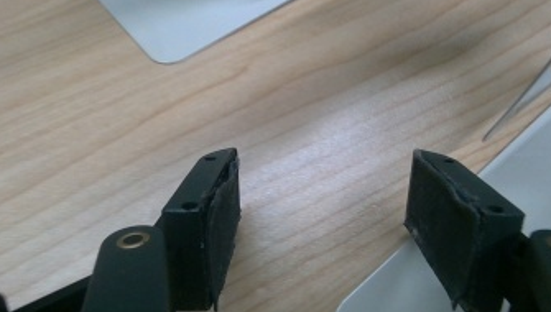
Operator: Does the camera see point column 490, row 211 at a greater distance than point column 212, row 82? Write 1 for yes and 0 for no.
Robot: 0
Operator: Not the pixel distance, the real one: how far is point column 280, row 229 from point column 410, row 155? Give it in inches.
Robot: Roughly 2.1 inches in a straight line.
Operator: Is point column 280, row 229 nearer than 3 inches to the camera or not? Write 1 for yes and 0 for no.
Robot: 0
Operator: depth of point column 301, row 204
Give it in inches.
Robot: Close to 4.5 inches.
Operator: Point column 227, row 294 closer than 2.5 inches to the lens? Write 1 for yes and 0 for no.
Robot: 0
